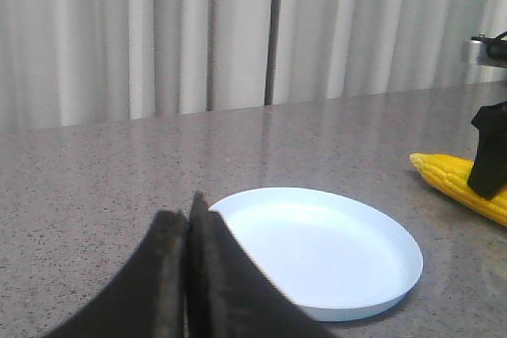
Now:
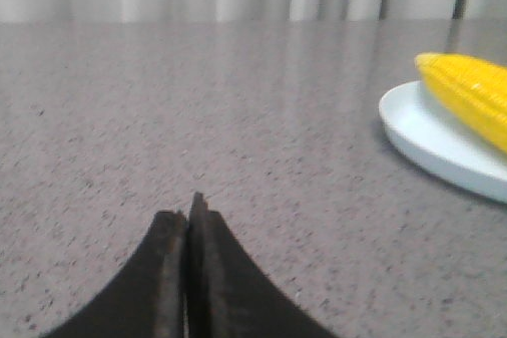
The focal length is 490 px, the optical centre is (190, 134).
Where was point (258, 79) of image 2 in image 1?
[97, 200]
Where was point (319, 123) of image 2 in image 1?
hidden
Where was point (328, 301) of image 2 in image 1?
out of view
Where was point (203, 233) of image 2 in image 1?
on the gripper
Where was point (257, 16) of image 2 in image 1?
[98, 119]
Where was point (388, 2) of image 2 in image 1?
[210, 98]
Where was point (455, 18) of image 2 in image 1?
[263, 108]
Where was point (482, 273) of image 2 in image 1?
out of view
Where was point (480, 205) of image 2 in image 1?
hidden
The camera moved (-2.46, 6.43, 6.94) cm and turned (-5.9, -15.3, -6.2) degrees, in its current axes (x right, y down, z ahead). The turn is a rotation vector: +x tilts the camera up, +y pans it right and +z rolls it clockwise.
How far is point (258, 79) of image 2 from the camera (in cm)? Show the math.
In image 1: (97, 200)
Lens distortion: small
Corrected for the turn = (97, 200) rotated by (5.9, 15.3, 6.2) degrees = (225, 145)
Parallax in y = 145 - 79 = 66 px
Pixels from centre = 145 - 134 = 11 px
Depth = (focal length * move down - pixels from centre * move ahead) / parallax = (490 * 6.43 - 11 * 6.94) / 66 = (3150.7 - 76.34) / 66 = 3074.36 / 66 = 46.6 cm
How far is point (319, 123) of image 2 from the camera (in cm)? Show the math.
In image 1: hidden, so can't triangulate
Estimated depth ≈ 37.7 cm
